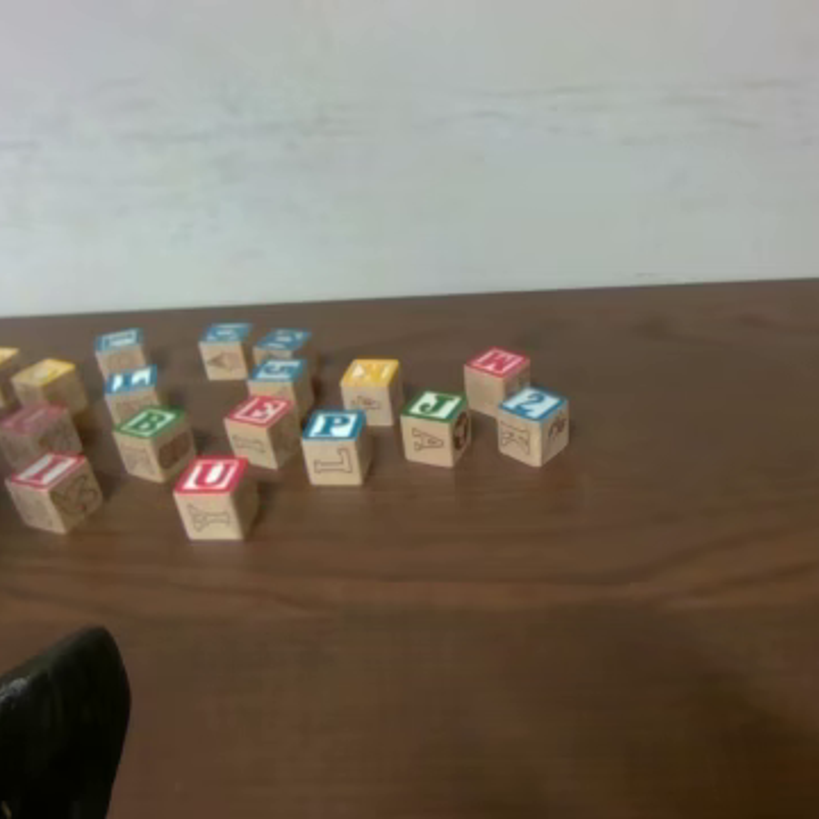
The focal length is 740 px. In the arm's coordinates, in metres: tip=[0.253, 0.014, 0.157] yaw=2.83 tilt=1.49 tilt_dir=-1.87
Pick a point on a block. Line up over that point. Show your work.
Block: pixel (214, 492)
Spot straight below the gripper: below the picture
Gap right in the picture ≈ -0.137 m
Gap up in the picture ≈ 0.226 m
Picture right, in the arm's axes = (cos(yaw), sin(yaw)) = (cos(2.83), sin(2.83)) = (-0.952, 0.307)
Picture up, in the arm's axes = (-sin(yaw), cos(yaw)) = (-0.307, -0.952)
Move = gap right × picture right + gap up × picture up = -0.137 × (-0.952, 0.307) + 0.226 × (-0.307, -0.952) = (0.061, -0.257) m
Target = tip + move = (0.253, 0.014) + (0.061, -0.257) = (0.314, -0.243) m
Length of the move = √(0.061² + (-0.257)²) = 0.264 m
Already lined up (within 0.02 m)? 0.264 ≥ 0.02, so no
